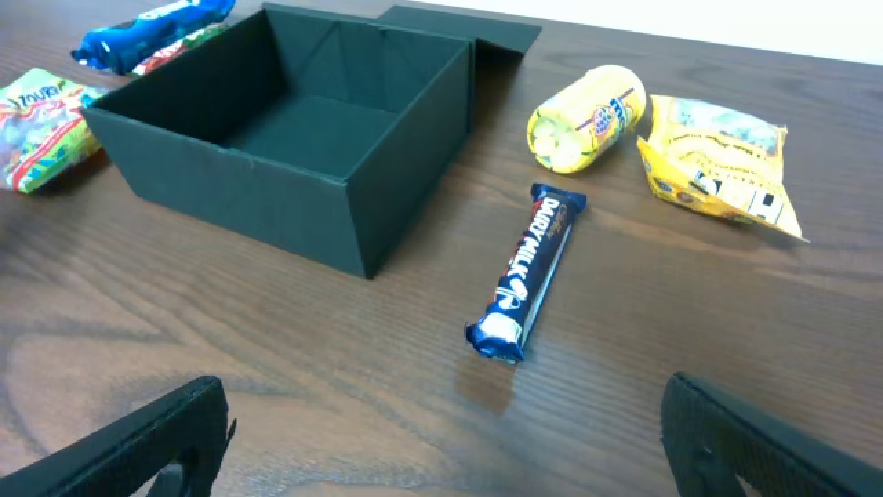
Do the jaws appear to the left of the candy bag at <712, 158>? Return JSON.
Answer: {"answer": true}
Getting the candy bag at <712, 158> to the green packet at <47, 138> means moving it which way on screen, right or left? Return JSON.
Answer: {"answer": "left"}
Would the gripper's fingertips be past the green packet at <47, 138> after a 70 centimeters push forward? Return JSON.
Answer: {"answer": true}
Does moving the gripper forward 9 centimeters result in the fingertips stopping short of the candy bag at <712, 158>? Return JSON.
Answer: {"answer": true}
